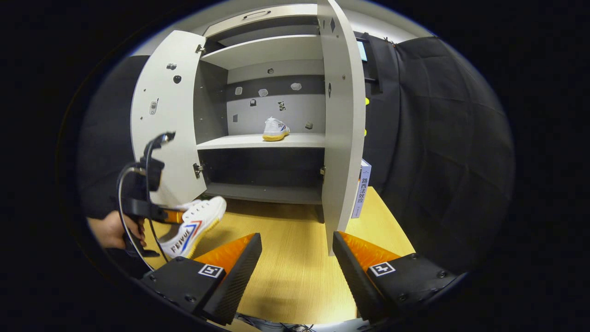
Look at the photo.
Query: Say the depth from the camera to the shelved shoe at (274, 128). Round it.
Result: 0.41 m
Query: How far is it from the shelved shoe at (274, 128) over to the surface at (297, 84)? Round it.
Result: 0.35 m
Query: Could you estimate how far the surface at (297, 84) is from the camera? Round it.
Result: 0.57 m
